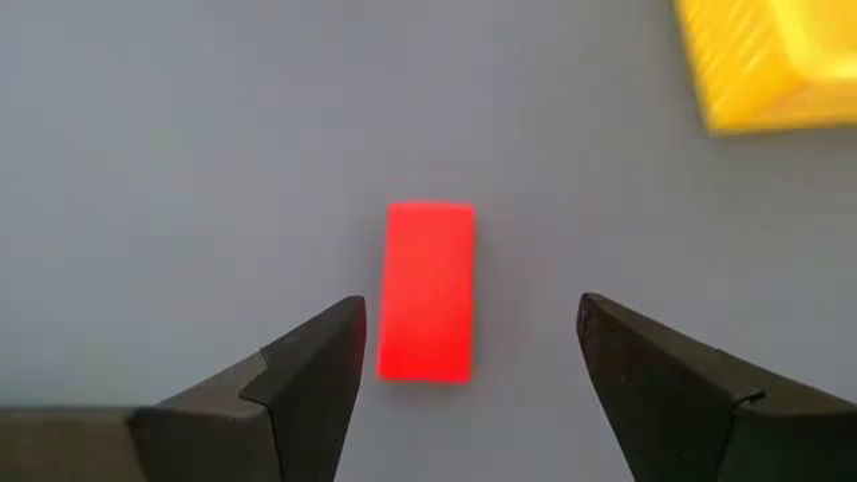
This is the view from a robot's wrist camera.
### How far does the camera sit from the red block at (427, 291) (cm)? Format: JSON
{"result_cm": 15.3}

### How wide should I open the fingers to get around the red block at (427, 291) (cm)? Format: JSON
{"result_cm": 3.2}

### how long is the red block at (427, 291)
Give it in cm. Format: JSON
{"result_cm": 6.3}

